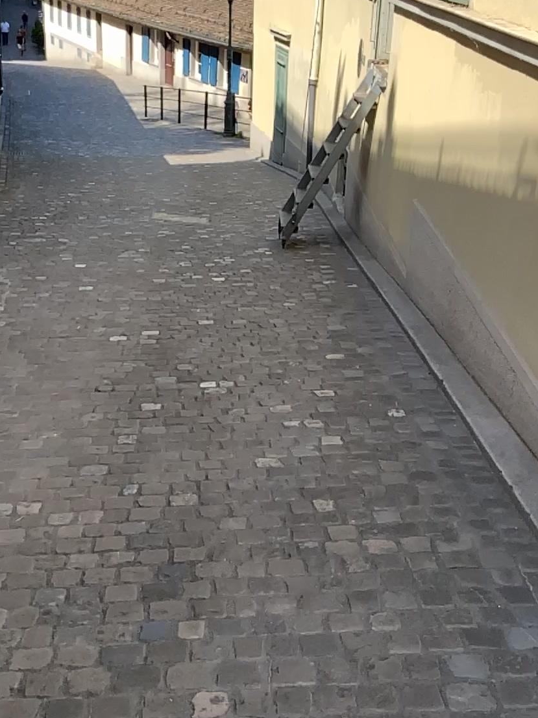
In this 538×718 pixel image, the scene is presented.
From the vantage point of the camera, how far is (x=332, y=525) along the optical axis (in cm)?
327

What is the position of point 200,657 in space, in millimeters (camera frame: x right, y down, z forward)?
(-166, 724, 2529)

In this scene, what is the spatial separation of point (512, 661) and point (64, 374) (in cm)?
288

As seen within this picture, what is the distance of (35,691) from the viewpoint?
7.88ft

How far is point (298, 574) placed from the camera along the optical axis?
2.95m

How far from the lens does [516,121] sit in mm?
4035

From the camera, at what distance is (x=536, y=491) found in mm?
3445

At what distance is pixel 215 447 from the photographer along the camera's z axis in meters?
3.94

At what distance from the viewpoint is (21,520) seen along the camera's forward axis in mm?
3312

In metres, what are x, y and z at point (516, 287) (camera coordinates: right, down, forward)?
(0.96, -0.28, 4.03)

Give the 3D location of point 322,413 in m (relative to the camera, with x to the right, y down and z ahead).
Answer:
(0.22, 0.23, 4.32)

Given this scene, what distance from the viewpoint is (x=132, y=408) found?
4377 millimetres

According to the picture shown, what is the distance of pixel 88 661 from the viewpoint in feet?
8.25
